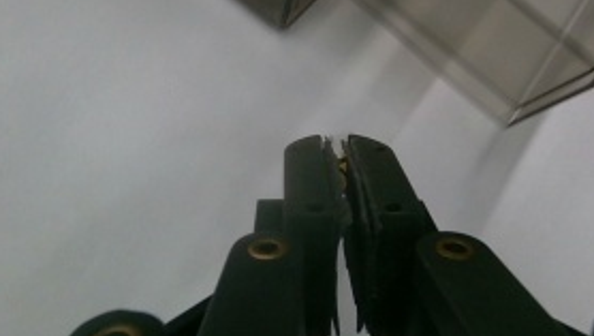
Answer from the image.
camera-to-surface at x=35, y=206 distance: 5.1 in
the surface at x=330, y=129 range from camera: 6.0 in
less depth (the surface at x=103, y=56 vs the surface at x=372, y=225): the surface at x=372, y=225
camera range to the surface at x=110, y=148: 5.4 in
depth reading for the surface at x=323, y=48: 6.2 in
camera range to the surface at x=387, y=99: 6.2 in
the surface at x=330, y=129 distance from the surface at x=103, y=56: 3.0 in
